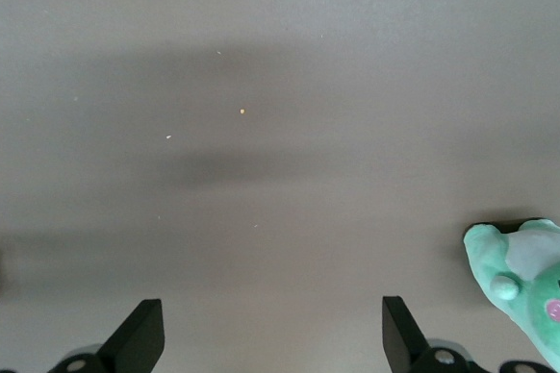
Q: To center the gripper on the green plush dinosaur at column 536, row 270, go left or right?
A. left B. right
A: B.
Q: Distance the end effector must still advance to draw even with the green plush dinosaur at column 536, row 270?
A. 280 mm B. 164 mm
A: B.
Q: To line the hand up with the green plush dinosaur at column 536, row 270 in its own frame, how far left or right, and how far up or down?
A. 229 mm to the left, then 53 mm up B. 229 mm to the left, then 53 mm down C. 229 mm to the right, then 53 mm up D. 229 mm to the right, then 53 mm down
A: D.
